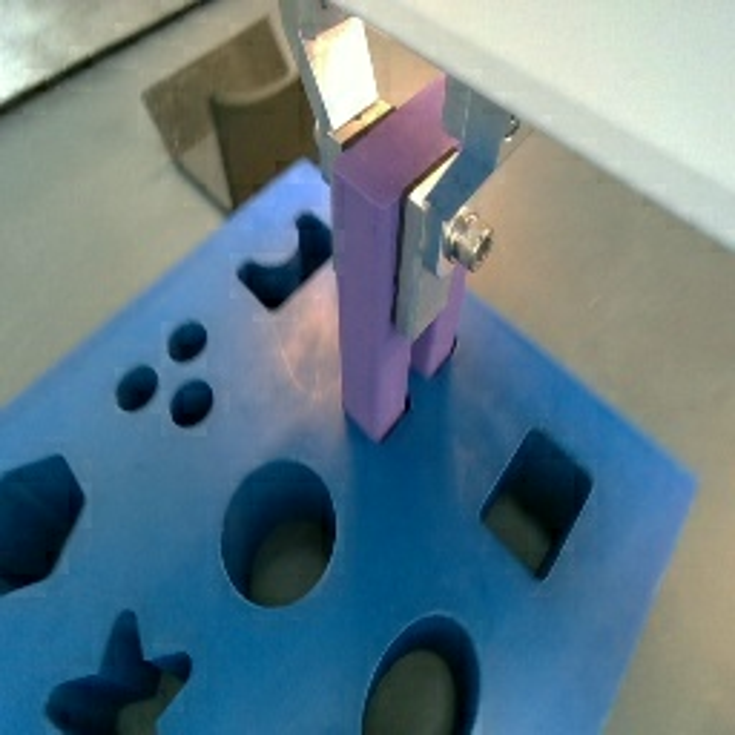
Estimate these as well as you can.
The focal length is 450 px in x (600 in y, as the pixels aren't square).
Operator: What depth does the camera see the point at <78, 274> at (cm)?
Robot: 29.4
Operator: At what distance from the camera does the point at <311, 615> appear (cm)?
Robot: 15.4
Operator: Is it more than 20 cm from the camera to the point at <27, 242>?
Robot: Yes.
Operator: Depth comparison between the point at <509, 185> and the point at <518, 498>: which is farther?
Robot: point at <509, 185>
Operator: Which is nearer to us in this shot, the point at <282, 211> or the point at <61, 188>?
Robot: point at <282, 211>
